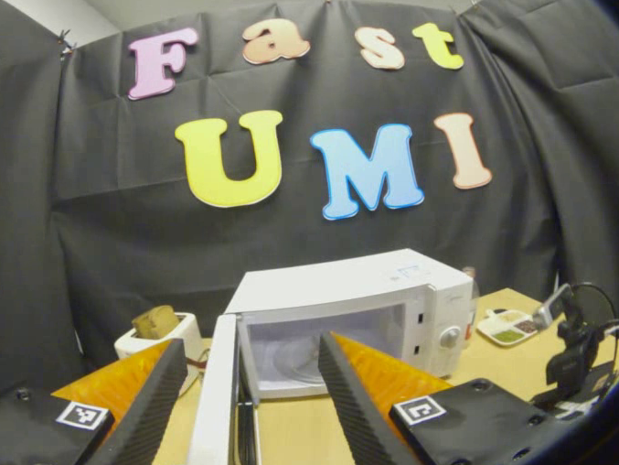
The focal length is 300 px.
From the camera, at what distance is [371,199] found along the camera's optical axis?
0.924 meters

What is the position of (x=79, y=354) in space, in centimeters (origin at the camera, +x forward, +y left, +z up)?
(68.7, 74.5, -51.2)

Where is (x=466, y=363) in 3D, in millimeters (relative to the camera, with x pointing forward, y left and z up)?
(559, -394, -354)

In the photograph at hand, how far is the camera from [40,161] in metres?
0.611

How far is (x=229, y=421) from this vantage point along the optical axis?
0.646 ft

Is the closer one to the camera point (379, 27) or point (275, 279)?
point (275, 279)

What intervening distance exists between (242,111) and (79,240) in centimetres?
73.1

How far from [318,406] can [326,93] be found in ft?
3.347

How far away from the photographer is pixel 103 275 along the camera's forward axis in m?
0.754

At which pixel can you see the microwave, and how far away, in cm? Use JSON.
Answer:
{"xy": [349, 301], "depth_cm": 47.5}

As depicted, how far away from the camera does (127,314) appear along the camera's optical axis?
786 mm

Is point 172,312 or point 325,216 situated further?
point 325,216

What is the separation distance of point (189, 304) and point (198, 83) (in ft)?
2.790

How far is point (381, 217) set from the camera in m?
0.935

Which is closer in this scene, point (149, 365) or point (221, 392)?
point (149, 365)

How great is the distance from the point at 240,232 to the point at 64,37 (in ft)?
4.519

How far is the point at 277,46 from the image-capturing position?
0.884 meters

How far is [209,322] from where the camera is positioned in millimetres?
830
